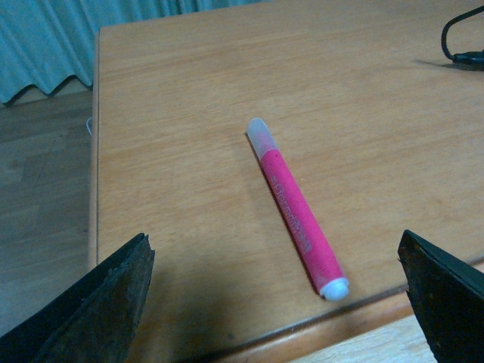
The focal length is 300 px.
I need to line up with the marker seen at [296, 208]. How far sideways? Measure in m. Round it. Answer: Best guess: 0.02 m to the right.
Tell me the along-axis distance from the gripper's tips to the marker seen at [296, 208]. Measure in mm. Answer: The marker seen at [296, 208] is 59 mm ahead.
